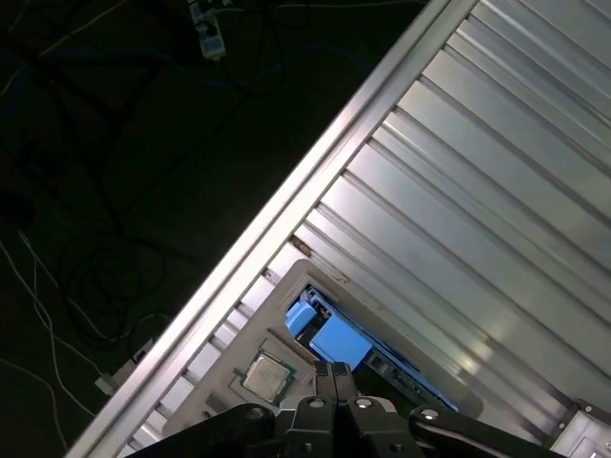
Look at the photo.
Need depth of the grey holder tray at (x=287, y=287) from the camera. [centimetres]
Roughly 34.3 centimetres.
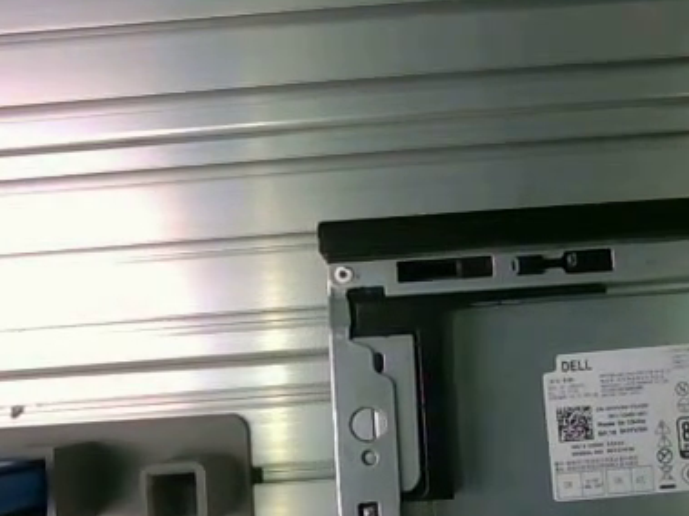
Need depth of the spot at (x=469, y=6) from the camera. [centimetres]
Roughly 39.2 centimetres.
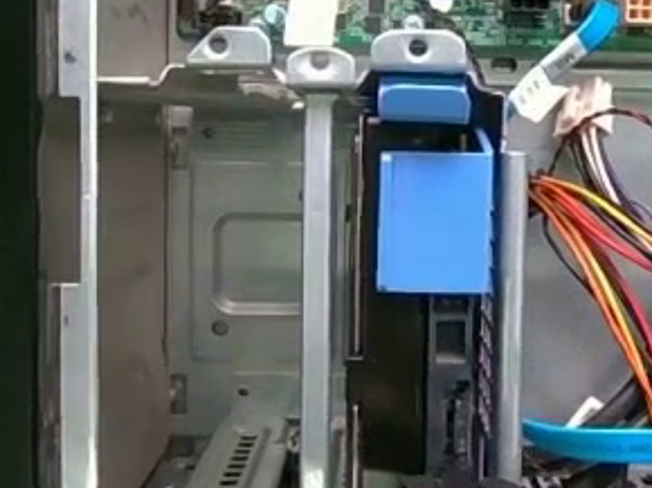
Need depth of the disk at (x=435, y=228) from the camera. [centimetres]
Roughly 16.5 centimetres.
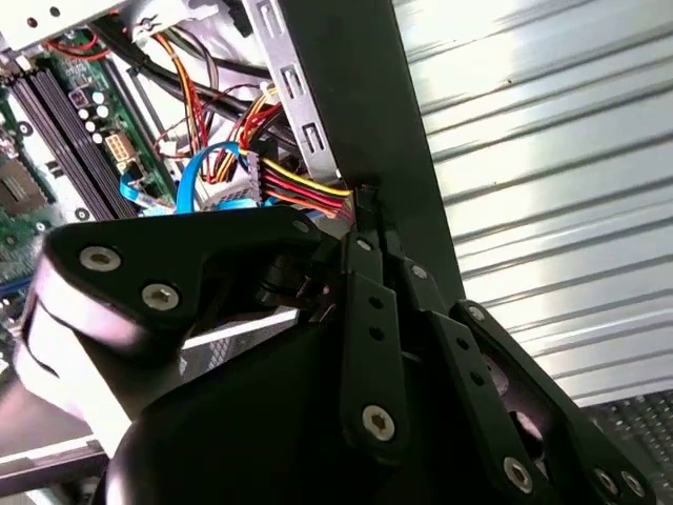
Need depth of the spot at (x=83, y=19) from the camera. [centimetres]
Roughly 15.2 centimetres.
